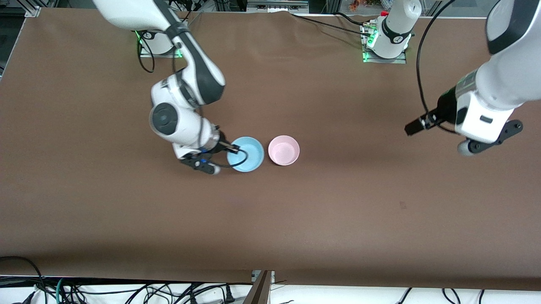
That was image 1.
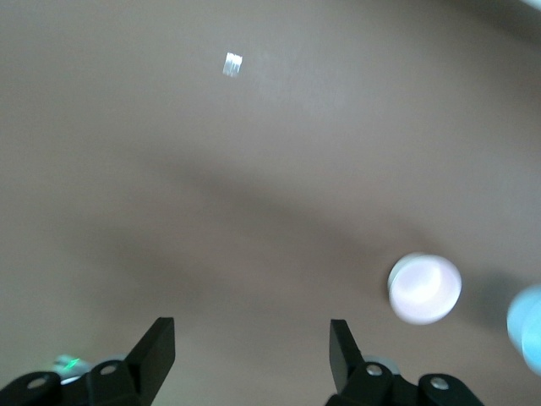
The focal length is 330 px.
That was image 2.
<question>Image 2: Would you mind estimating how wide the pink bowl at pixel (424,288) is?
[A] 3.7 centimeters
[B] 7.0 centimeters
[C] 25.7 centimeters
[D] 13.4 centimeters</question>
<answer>[D]</answer>
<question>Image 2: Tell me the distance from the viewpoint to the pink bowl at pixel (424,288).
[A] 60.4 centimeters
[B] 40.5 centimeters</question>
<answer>[A]</answer>
